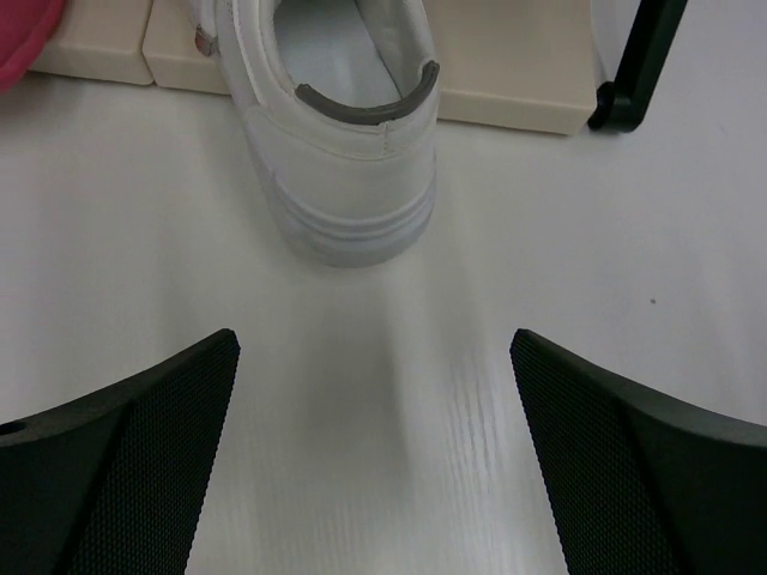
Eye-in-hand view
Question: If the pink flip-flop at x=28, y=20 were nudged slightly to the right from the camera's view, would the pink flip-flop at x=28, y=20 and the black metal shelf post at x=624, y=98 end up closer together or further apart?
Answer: closer together

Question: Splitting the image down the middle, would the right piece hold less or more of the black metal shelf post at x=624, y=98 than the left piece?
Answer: more

